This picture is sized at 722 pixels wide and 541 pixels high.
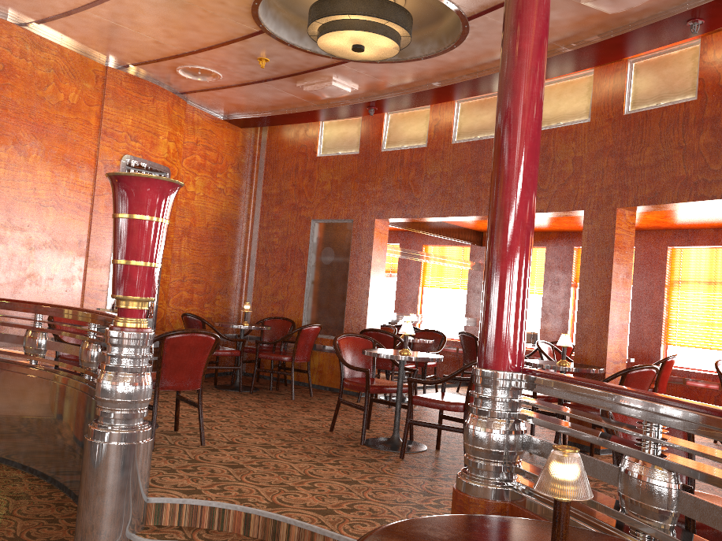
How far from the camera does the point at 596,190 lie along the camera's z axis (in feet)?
19.8

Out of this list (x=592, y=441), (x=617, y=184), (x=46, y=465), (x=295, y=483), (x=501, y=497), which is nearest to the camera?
(x=592, y=441)

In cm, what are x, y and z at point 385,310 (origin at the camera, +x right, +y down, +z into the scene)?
(29, 49, 852)

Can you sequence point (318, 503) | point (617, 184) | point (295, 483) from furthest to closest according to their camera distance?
point (617, 184) → point (295, 483) → point (318, 503)

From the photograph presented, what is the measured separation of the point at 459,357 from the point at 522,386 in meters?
6.98

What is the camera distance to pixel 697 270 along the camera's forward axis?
8135 millimetres

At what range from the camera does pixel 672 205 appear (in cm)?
549

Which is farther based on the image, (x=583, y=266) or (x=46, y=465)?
(x=583, y=266)

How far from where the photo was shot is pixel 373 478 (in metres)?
4.37

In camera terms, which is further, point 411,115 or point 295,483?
point 411,115

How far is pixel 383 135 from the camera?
26.6 ft

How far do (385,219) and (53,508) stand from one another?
15.4 feet

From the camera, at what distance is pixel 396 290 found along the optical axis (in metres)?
8.67

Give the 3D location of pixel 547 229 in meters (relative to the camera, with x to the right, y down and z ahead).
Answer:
(2.48, -0.54, 9.30)

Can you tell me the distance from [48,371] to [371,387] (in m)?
2.44

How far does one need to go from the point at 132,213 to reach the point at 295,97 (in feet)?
14.3

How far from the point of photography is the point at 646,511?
2282mm

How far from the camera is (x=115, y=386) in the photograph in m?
3.40

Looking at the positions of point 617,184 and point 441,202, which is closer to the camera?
point 617,184

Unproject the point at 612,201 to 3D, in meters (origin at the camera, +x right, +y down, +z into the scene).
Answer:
(2.11, -0.58, 5.89)

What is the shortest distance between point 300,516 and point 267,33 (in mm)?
3855

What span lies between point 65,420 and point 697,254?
6.89m

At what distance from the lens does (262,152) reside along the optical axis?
9.17 metres
